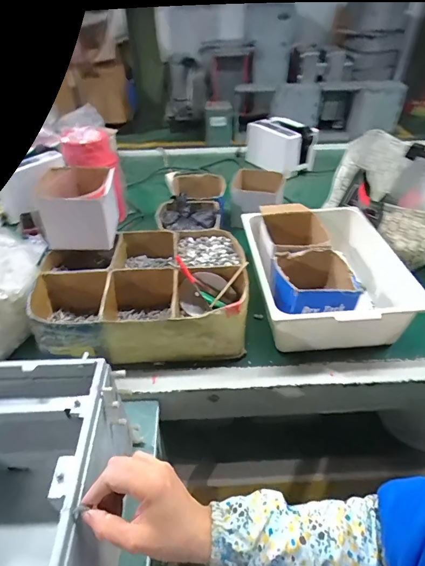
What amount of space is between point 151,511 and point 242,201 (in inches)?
31.51

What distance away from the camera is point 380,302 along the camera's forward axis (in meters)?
0.77

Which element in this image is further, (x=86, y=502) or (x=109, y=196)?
(x=109, y=196)

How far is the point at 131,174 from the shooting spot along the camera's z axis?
1404mm

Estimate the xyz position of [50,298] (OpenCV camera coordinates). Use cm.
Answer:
(-32.7, 3.1, 73.0)

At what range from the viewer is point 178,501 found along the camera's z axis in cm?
32.3

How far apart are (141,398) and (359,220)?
62.2 cm

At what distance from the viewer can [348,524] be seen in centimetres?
32.4

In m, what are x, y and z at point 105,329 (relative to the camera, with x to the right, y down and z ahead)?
(-0.182, 0.080, 0.620)

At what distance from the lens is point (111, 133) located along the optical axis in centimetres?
128.3

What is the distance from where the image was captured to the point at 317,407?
0.68 m

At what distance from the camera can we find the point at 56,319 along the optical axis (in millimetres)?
732

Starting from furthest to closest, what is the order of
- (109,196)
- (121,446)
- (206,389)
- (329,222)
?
1. (329,222)
2. (109,196)
3. (206,389)
4. (121,446)

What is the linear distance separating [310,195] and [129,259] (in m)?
0.75

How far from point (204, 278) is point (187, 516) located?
17.96 inches

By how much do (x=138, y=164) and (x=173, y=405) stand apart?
1.06 m

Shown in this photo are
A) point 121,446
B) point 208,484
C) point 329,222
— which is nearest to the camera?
point 121,446

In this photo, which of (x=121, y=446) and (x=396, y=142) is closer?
(x=121, y=446)

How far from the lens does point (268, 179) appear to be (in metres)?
1.05

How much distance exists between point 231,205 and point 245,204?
0.201 feet

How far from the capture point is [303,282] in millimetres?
798

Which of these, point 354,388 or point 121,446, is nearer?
point 121,446

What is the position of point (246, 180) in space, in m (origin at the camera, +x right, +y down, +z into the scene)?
(0.102, -0.303, 1.075)
